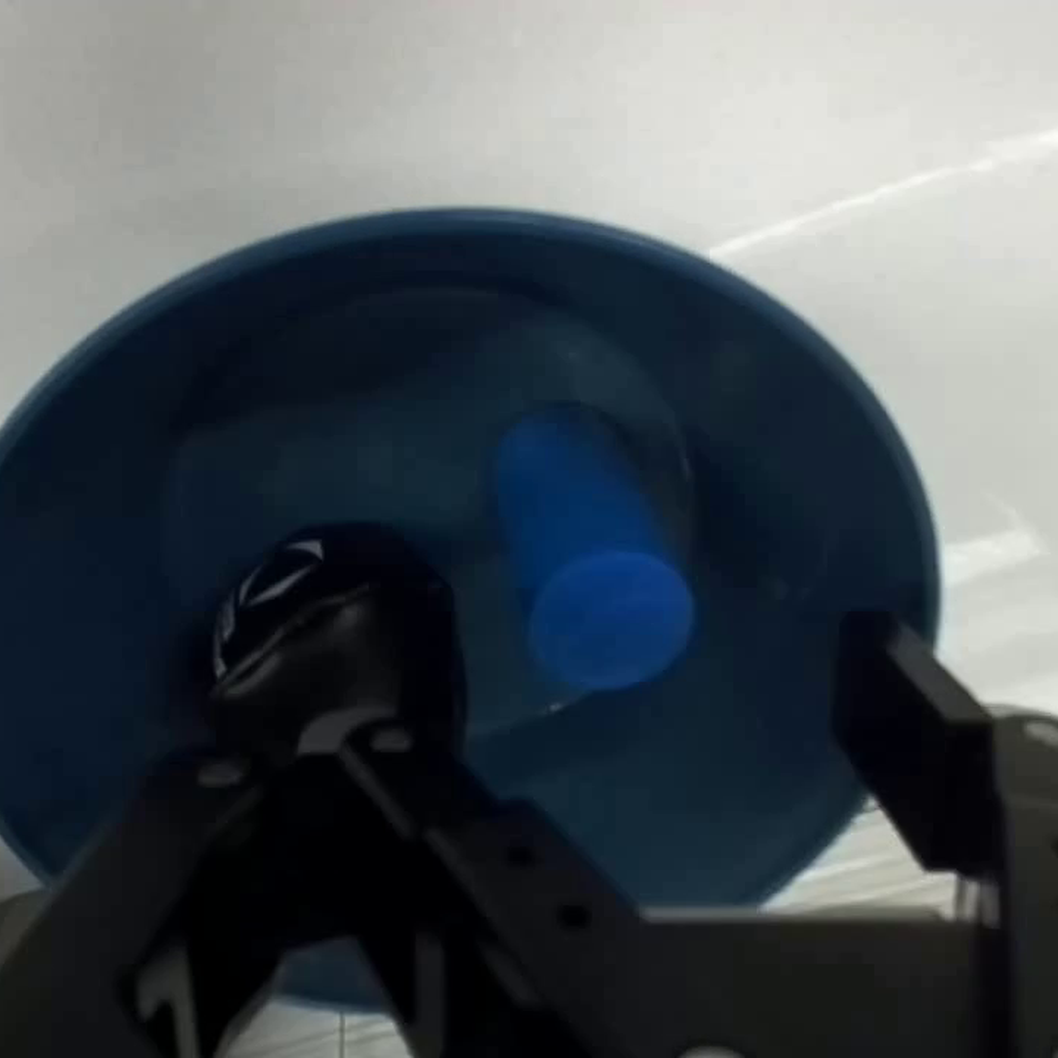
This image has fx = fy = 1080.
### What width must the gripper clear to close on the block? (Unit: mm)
28 mm.

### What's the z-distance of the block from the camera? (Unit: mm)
189 mm.

